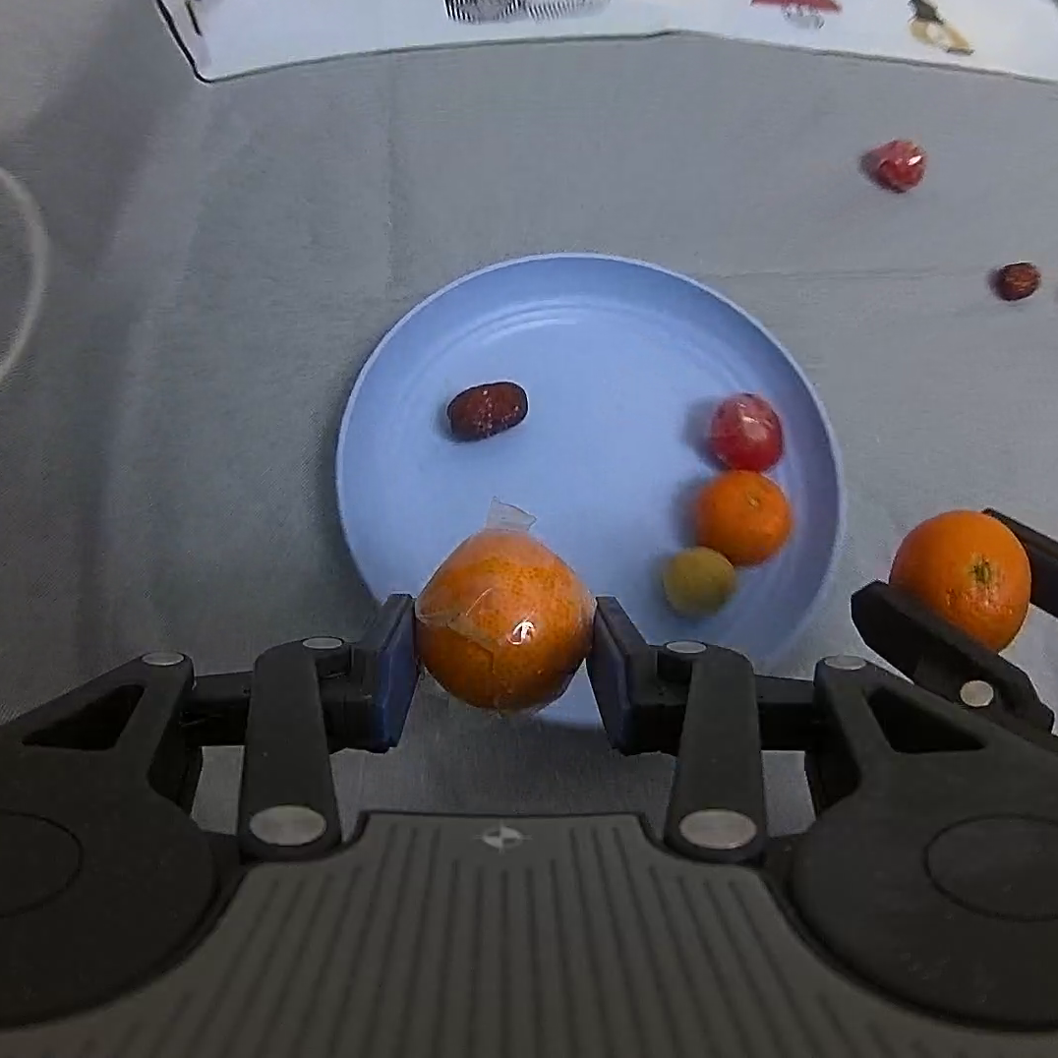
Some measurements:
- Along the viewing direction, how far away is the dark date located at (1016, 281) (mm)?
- Estimated at 344 millimeters.
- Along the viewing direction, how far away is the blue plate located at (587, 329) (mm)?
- Estimated at 317 millimeters.
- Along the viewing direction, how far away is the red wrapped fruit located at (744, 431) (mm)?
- Estimated at 279 millimeters.
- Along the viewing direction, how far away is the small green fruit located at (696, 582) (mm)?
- Estimated at 257 millimeters.
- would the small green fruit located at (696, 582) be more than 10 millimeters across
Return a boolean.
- true
